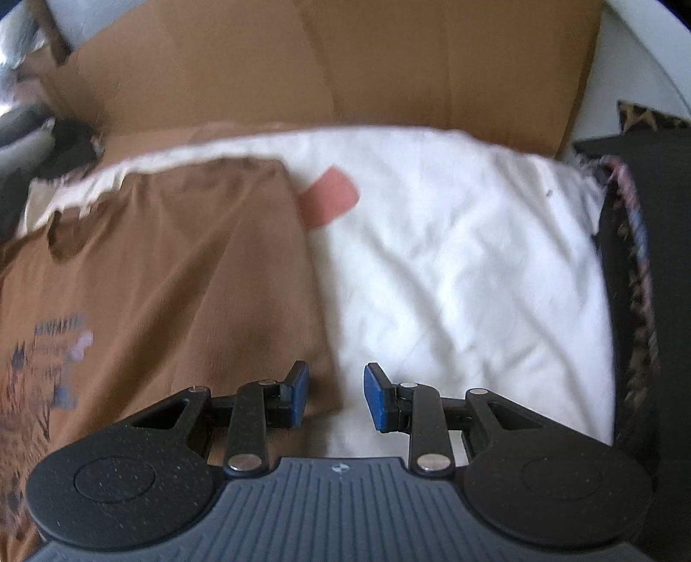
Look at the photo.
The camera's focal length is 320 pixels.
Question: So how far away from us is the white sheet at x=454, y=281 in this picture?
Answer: 18.6 cm

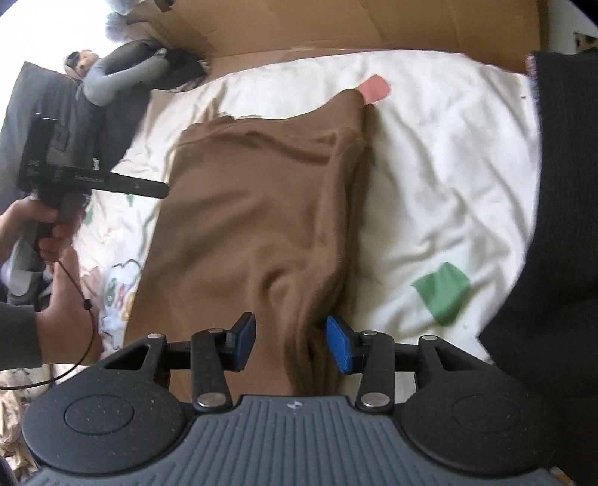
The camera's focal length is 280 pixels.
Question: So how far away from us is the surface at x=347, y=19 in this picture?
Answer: 29.1 cm

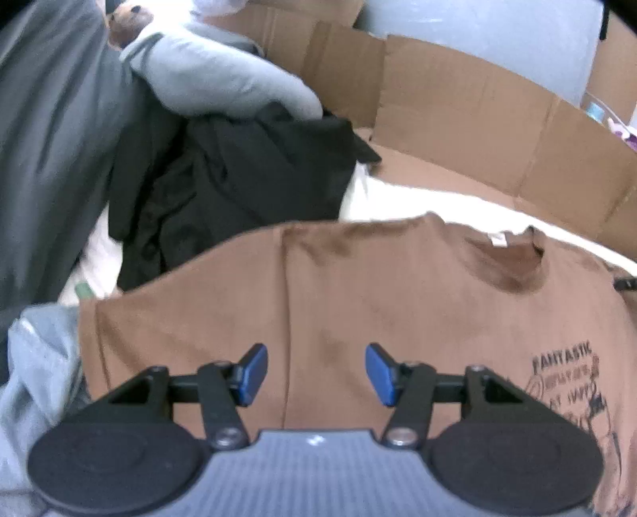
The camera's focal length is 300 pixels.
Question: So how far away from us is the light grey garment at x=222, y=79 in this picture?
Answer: 23.8 cm

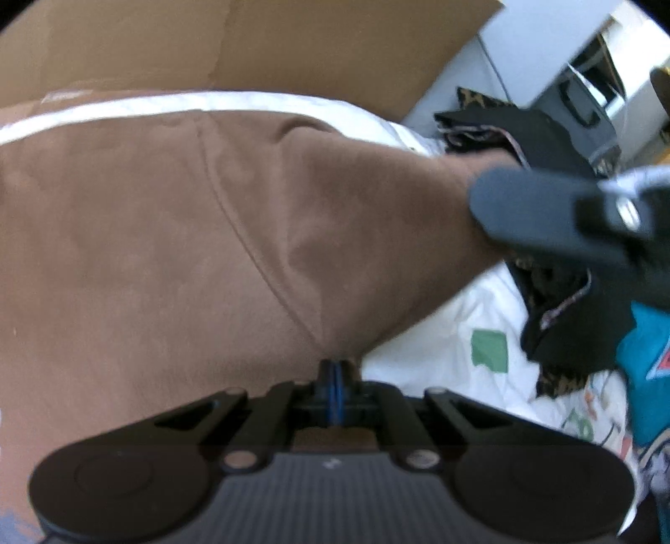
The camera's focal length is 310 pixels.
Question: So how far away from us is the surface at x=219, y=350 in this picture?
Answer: 15.4 cm

